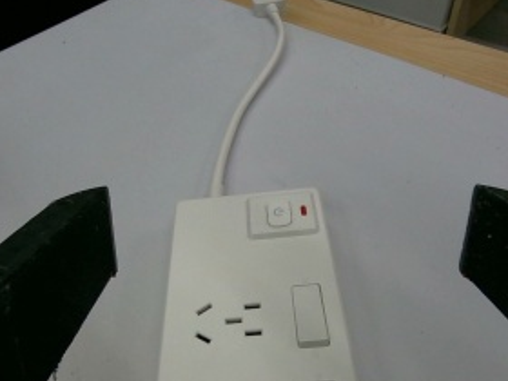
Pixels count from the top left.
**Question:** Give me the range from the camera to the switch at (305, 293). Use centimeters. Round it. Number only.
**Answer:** 19

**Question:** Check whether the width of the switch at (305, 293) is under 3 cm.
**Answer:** yes

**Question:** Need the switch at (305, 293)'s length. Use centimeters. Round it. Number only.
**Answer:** 3

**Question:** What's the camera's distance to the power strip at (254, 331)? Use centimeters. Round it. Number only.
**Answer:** 18

